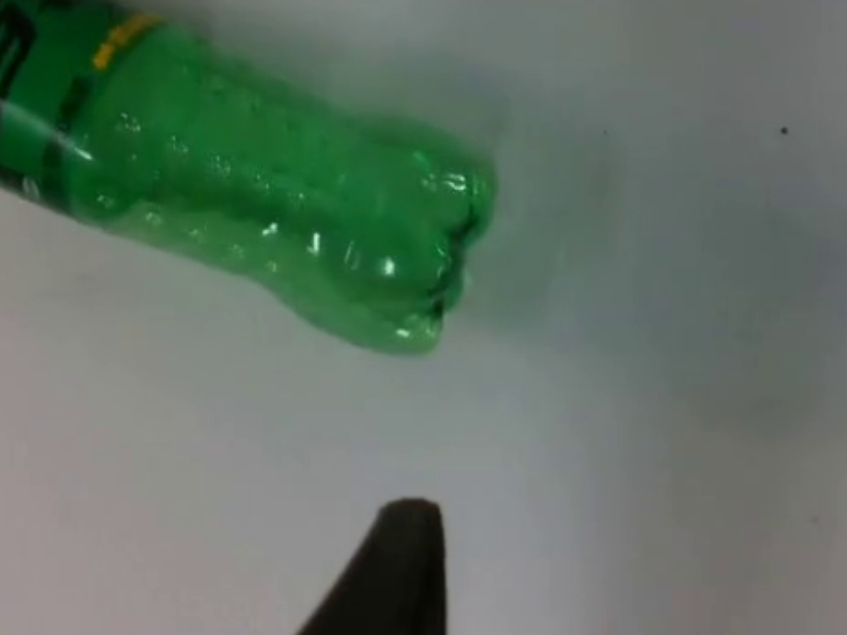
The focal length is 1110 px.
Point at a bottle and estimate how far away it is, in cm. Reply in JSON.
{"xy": [72, 99], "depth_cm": 27.5}
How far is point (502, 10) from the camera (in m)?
0.33
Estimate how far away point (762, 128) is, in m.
0.33
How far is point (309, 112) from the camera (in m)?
0.30
